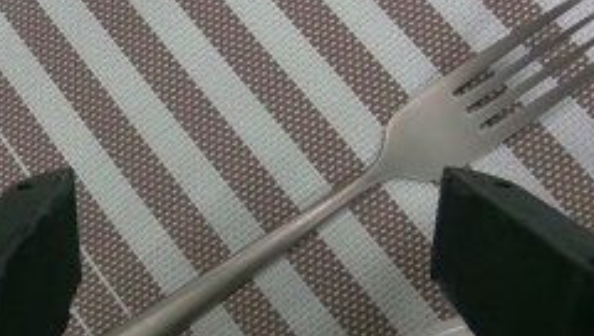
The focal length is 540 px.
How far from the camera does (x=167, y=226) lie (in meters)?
0.156

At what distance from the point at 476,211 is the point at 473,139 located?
0.246 ft

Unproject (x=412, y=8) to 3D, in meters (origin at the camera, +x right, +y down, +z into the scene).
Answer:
(0.033, -0.048, 0.166)

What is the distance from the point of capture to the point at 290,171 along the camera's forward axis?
15.9 centimetres

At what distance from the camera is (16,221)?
0.073m

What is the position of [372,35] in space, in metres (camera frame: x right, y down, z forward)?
(0.022, -0.040, 0.165)

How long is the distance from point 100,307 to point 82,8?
0.308 ft

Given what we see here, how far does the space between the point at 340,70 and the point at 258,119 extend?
0.093ft

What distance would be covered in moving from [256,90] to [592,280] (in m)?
0.110

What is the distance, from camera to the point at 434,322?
0.511ft

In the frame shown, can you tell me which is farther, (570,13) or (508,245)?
(570,13)

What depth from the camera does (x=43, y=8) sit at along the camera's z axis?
16.3cm

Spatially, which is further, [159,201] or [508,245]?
[159,201]

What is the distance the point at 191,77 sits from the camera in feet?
0.530

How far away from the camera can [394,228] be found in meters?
0.158

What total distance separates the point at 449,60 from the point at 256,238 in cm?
7.7

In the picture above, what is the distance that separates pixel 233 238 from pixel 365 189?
1.58 inches

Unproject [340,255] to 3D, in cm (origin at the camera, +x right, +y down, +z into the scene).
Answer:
(1.2, 2.5, 15.7)

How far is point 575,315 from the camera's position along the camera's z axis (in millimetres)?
71

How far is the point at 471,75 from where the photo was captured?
0.533 feet
